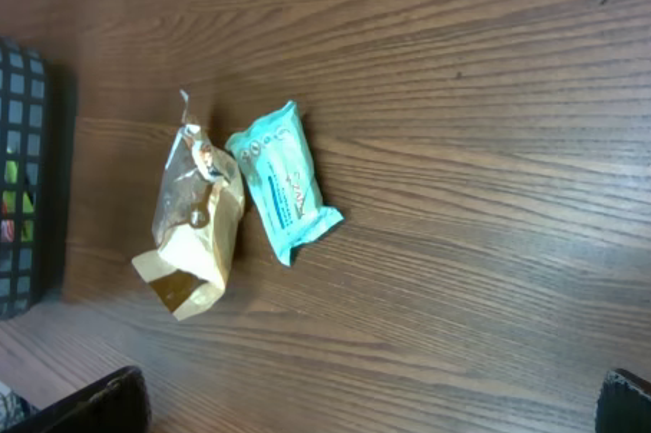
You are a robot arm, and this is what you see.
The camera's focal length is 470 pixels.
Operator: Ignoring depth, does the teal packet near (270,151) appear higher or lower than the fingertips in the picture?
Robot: higher
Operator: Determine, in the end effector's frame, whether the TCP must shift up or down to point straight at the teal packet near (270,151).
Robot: down
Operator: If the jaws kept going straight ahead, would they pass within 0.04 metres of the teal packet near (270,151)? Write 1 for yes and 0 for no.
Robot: 0
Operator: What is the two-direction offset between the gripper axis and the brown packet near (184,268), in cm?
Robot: left by 17 / down by 14
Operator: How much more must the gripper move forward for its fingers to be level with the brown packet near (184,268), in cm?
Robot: 29
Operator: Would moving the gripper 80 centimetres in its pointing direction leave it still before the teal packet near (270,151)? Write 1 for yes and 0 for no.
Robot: 0
